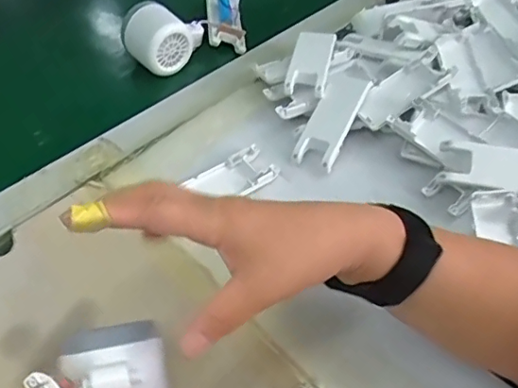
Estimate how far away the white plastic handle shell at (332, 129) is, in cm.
51.5
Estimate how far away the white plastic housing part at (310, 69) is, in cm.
54.2
